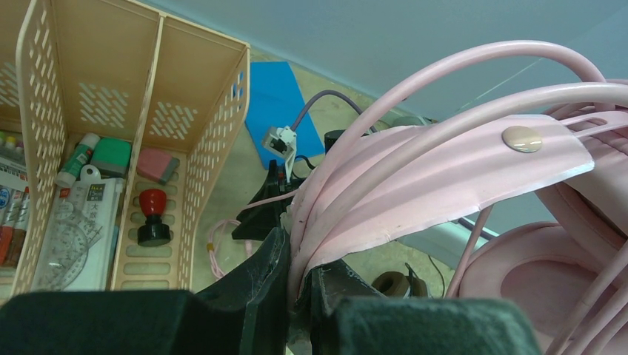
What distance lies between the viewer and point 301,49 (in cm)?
74.1

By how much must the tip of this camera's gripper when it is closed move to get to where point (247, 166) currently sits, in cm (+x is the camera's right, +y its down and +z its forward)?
(-12.3, -5.2, 43.7)

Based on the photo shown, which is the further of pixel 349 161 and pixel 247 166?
pixel 247 166

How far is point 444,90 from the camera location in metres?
0.908

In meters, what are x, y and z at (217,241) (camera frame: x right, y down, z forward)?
(-0.162, 0.097, 0.506)

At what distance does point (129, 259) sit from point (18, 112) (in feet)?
0.740

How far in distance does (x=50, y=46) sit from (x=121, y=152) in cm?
19.7

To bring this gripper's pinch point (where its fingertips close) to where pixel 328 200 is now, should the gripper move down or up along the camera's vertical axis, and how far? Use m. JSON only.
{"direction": "up", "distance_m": 0.019}

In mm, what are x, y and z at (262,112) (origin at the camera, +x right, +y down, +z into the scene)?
(-113, -137, 637)

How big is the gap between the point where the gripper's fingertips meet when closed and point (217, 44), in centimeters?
25.2

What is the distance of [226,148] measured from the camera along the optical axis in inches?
13.09

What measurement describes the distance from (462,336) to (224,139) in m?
0.342

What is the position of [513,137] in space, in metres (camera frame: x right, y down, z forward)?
(0.062, -0.014, 0.101)

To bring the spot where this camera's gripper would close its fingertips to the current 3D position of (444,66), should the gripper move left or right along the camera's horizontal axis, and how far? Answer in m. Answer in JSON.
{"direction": "right", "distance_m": 0.045}

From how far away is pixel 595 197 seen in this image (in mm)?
110

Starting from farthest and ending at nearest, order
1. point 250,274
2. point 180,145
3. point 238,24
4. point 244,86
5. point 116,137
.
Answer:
point 238,24 → point 180,145 → point 116,137 → point 244,86 → point 250,274

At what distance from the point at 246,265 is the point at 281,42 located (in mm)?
714

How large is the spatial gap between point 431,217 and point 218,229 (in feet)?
1.549

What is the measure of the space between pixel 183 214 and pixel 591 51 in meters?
0.936

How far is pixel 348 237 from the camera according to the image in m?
0.092

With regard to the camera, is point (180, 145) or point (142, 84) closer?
point (142, 84)

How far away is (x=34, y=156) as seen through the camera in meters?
0.281

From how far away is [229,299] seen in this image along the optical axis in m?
0.069

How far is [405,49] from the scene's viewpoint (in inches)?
29.85

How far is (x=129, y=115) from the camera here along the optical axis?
0.410 m

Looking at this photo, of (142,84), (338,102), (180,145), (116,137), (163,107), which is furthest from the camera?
(338,102)

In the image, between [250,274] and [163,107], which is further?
[163,107]
